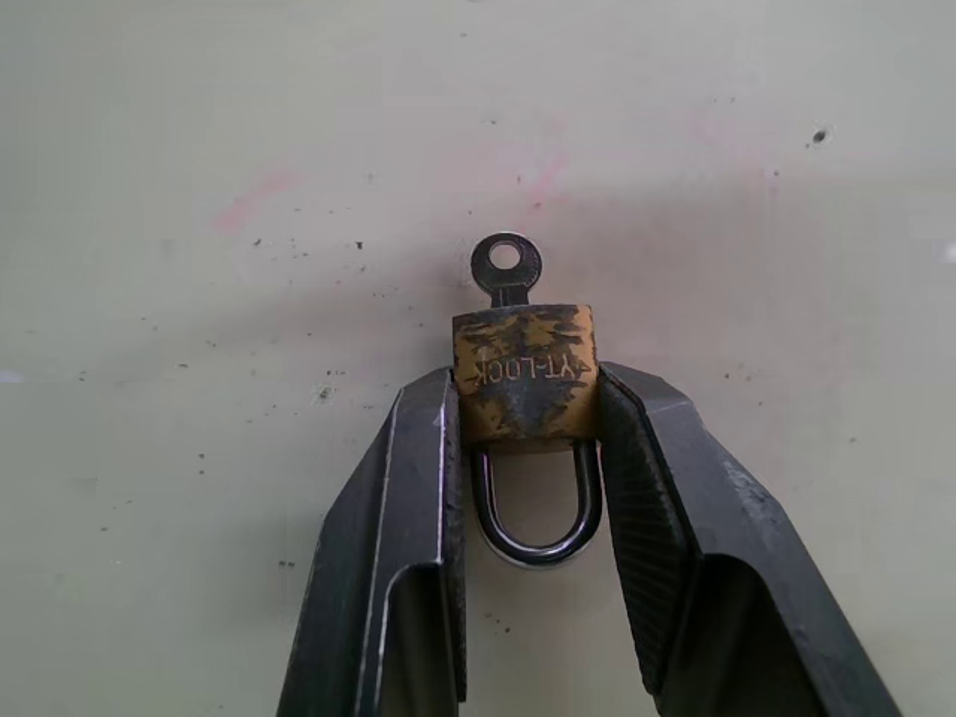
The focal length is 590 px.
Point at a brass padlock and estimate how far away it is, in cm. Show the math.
Pixel: (526, 359)
Opposite edges: (521, 237), (533, 567)
Span in pixels = √((533 − 521)² + (567 − 237)²) = 330 px
Real span ≈ 5.6 cm
Depth = focal length × real span ÷ span in pixels = 590 × 5.6 ÷ 330 = 10.0 cm
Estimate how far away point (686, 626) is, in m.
0.064
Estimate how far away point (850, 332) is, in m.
0.117
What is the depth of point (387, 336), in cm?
11.7
